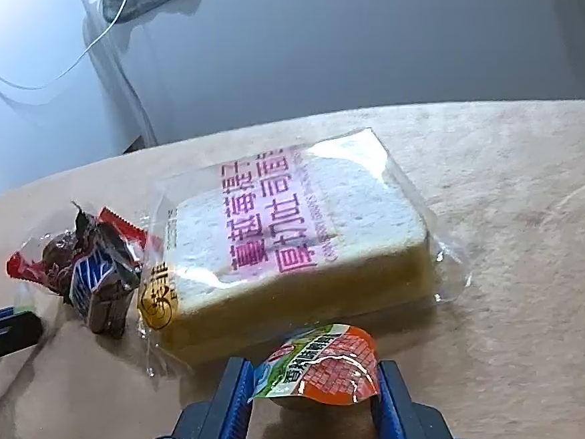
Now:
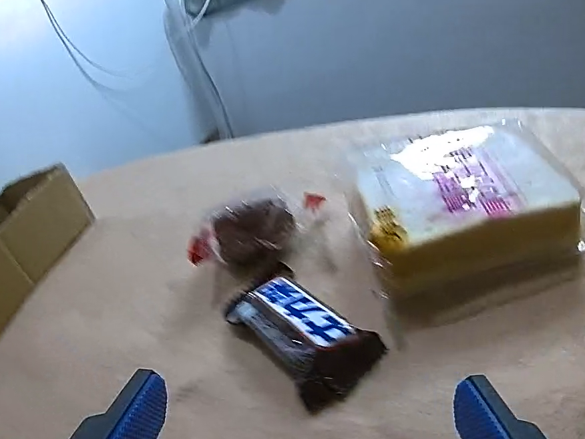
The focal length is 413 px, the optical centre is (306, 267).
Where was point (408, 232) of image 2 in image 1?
[179, 297]
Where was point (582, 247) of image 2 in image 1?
[437, 297]
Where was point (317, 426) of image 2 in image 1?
out of view
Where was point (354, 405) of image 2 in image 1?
out of view
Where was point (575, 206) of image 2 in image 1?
[415, 247]
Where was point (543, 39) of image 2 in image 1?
[475, 28]
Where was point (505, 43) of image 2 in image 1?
[434, 33]
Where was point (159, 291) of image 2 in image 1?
hidden
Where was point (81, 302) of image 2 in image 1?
out of view
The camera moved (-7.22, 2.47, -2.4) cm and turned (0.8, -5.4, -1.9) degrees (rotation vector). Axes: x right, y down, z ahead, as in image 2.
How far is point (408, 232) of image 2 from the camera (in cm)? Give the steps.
In image 1: (179, 297)
Lens distortion: small
Corrected for the turn = (179, 297) rotated by (-0.8, 5.4, 1.9) degrees = (219, 299)
Shift in x = 219 - 408 = -189 px
Pixels from centre = 219 - 306 = -87 px
Depth = (focal length * move right - pixels from centre * move ahead) / shift = (413 * (-7.22) - (-87) * (-2.4)) / (-189) = (-2981.86 - 208.8) / (-189) = -3190.66 / (-189) = 16.9 cm
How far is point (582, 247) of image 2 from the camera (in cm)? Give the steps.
In image 1: (437, 297)
Lens distortion: too large to triangulate
Depth ~ 17.2 cm
